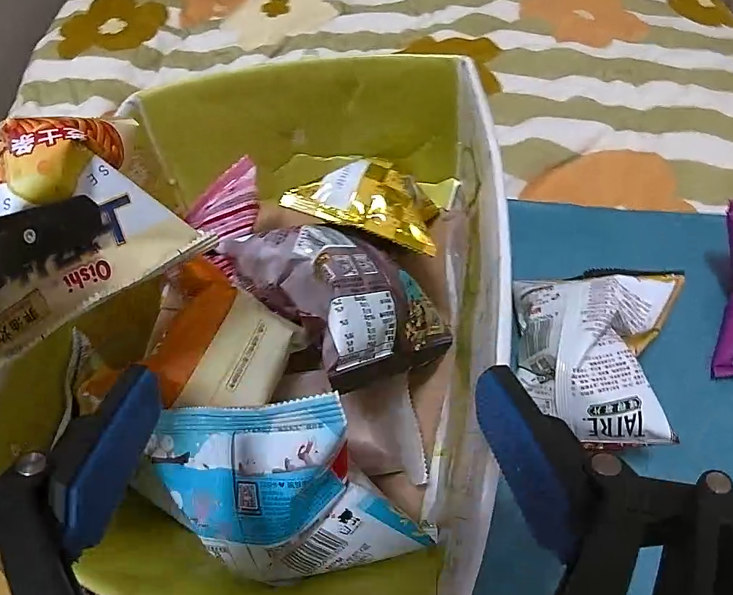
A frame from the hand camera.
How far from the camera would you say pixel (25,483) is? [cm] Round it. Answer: ~6cm
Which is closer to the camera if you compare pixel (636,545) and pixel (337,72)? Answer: Pixel (636,545)
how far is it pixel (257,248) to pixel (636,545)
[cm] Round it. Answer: ~22cm
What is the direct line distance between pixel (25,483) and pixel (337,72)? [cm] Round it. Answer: ~28cm
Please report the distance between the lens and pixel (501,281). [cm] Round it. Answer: ~17cm
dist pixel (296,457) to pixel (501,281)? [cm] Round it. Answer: ~10cm
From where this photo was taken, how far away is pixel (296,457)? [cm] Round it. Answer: ~15cm
